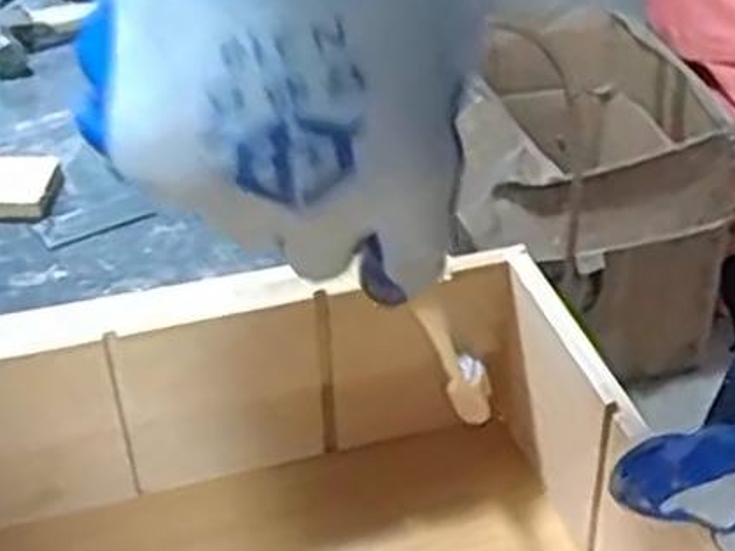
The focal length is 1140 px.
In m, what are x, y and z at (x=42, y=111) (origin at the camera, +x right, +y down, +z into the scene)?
(-0.210, -0.106, 0.754)

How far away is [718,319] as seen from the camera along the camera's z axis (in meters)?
1.725

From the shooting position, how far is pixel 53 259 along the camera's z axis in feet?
2.019

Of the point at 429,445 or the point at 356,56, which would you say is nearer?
the point at 356,56

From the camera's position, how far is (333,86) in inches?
10.15

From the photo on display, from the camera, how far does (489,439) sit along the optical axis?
448 mm

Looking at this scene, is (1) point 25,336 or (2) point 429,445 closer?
(2) point 429,445

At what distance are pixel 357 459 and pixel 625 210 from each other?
116.8cm

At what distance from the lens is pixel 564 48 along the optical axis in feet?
6.169

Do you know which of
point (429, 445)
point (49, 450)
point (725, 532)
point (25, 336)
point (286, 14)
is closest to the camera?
point (286, 14)

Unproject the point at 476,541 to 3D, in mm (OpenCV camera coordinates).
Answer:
(40, 98, 414)

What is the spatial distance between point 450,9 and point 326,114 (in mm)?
39

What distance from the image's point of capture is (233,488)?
0.441 meters

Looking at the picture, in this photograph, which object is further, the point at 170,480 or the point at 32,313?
the point at 32,313

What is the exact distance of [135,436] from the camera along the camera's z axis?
16.42 inches

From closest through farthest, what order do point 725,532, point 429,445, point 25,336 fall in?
1. point 725,532
2. point 429,445
3. point 25,336

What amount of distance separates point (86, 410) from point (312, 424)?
8.8 cm

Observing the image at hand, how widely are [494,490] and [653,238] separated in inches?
48.03

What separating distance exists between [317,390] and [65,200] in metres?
0.286

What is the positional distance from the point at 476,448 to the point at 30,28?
0.525 metres

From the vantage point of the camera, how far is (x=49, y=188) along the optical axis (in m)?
0.665

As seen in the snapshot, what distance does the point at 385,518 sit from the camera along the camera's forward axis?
42.6cm

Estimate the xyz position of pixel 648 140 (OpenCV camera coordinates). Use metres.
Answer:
(0.483, -0.231, 1.955)
